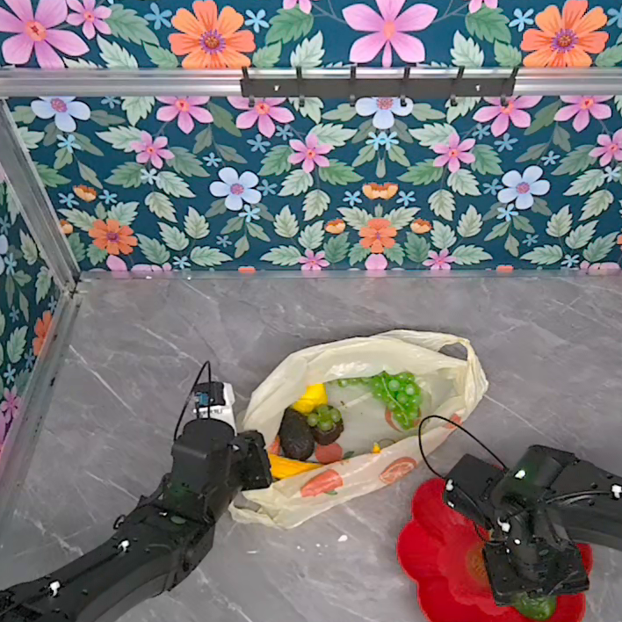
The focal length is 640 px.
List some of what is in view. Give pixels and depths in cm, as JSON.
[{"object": "black hook rail", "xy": [354, 87], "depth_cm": 93.9}]
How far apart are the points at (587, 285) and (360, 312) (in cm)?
43.8
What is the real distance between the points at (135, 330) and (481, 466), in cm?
70.7
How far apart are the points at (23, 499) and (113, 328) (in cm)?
33.5
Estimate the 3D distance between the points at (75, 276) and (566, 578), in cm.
101.3
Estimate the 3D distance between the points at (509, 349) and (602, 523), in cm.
59.8
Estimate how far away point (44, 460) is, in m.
0.990
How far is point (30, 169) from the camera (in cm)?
107.4
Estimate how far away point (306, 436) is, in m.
0.964
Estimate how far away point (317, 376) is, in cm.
97.2
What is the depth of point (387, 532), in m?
0.913
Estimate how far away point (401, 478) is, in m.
0.906
